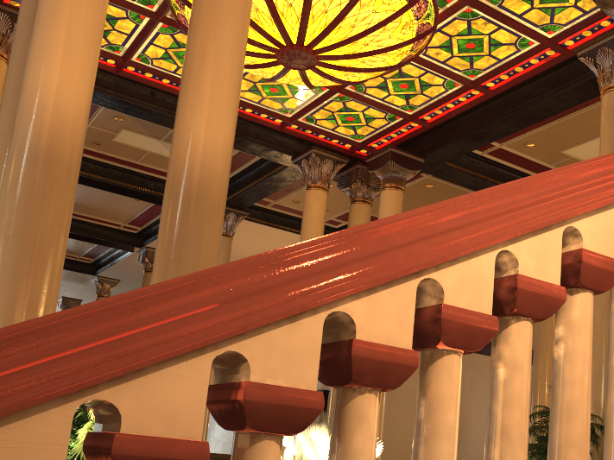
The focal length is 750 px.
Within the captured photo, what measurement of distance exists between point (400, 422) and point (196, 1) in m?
12.0

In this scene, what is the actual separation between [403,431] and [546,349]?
13.3 feet

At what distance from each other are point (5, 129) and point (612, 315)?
4.19 m

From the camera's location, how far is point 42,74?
3935 mm

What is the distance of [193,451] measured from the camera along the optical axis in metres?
0.73

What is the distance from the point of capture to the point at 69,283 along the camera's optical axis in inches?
967

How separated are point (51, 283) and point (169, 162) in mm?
1015

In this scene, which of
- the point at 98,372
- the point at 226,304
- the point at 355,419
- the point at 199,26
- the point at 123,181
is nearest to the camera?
the point at 98,372

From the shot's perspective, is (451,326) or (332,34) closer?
(451,326)

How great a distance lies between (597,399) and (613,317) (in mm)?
6448

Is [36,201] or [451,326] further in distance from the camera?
[36,201]

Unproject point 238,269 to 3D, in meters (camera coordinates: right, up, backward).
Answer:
(-0.08, -0.05, -0.85)

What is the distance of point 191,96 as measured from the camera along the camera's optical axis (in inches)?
173

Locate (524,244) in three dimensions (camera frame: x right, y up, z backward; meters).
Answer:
(0.31, -0.02, -1.05)

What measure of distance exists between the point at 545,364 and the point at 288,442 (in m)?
4.69

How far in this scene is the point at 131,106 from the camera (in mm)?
10804

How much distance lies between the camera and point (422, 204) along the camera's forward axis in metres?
14.2

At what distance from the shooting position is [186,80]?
445 cm

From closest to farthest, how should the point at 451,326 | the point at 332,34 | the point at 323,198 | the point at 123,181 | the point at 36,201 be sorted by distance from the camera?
1. the point at 451,326
2. the point at 36,201
3. the point at 332,34
4. the point at 323,198
5. the point at 123,181

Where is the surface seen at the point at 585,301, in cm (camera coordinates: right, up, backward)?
(43, -11, -112)

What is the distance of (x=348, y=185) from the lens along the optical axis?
39.3 feet

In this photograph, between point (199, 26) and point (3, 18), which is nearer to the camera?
point (199, 26)

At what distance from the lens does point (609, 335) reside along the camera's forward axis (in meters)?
1.20
